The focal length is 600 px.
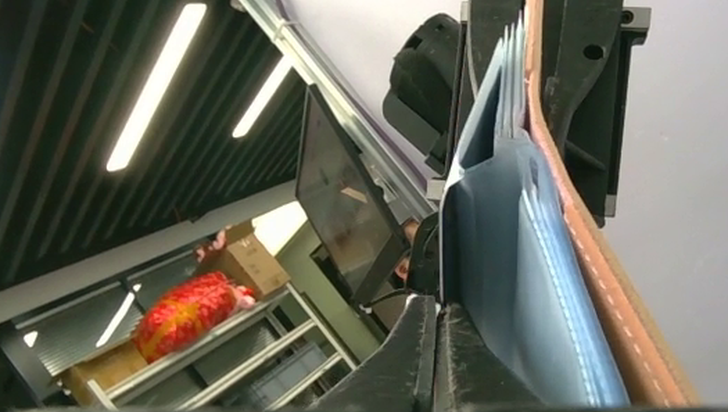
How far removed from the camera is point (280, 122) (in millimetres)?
4355

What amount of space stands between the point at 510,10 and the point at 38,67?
9.006 feet

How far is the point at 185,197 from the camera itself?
439.9cm

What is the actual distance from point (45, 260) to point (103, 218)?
0.409 metres

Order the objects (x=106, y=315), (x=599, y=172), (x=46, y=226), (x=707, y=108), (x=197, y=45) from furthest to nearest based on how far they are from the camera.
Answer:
(x=106, y=315) > (x=46, y=226) > (x=197, y=45) > (x=707, y=108) > (x=599, y=172)

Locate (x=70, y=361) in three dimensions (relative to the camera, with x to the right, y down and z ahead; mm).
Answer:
(-1800, 969, 3930)

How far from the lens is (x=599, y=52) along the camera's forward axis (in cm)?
20.6

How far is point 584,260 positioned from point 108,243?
4470 mm

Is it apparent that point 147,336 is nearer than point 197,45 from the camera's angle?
No

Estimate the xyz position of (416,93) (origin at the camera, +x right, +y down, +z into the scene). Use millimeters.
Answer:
(31, -63, 343)

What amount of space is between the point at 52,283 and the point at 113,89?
164.6cm

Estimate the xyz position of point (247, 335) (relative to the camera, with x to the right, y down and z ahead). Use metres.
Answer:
(-0.804, 0.916, 4.346)

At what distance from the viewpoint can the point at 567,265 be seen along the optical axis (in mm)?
105

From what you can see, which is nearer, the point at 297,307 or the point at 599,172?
the point at 599,172

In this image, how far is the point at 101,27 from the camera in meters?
2.614

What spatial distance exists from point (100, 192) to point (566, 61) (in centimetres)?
378.9

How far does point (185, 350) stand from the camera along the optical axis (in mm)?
3819

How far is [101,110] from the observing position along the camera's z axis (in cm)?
306.2

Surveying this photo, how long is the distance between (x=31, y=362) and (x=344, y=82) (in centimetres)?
373.5

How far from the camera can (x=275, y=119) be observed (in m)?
4.278

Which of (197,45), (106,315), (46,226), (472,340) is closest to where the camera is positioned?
(472,340)

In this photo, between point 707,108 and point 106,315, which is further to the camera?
point 106,315

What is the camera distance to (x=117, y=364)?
369.5cm
